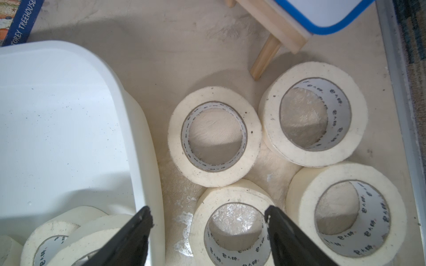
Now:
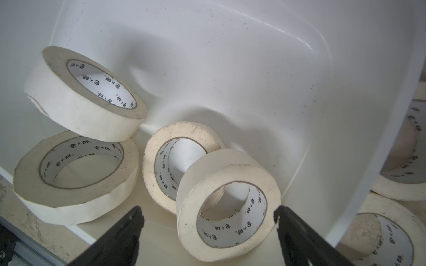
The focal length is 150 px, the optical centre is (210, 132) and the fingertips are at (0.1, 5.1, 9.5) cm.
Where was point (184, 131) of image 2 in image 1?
[45, 233]
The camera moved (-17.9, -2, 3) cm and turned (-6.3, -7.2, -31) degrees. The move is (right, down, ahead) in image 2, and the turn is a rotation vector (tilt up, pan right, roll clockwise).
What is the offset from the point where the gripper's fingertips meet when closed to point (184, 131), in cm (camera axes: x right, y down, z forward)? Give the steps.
In image 1: (45, 233)
Lens distortion: small
Without the rotation = (45, 233) rotated by (6.3, 7.2, 31) degrees = (66, 123)
Disparity in x = 66 - 184 = -118 px
Pixels from centre = 66 - 210 = -144 px
Depth = (focal length * move right - pixels from centre * move ahead) / disparity = (150 * (-17.9) - (-144) * 3) / (-118) = (-2685 - (-432)) / (-118) = -2253 / (-118) = 19.1 cm
Right of the camera = (x - centre x) * depth / focal length = (184 - 210) * 19.1 / 150 = -3.3 cm
Down from the camera = (y - centre y) * depth / focal length = (131 - 132) * 19.1 / 150 = -0.1 cm
Offset = (right, down, depth) - fingertips = (-3.3, -0.1, 19.1) - (0.1, 5.1, 9.5) = (-3.4, -5.2, 9.6) cm
Between the fingers? no
